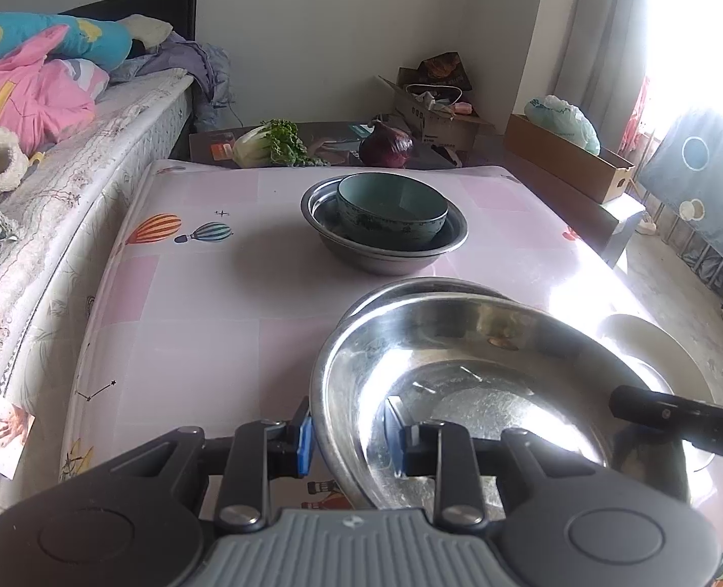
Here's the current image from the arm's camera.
Of the desk at (207,296) and the spot at (550,135), the camera is farther from the spot at (550,135).
The spot at (524,263) and the spot at (559,64) differ in depth, and the closer of them is the spot at (524,263).
The Euclidean distance from the spot at (364,100) to the spot at (401,59) measures 0.3m.
Relative to the camera, the spot at (266,54) sits at a depth of 1.5m.
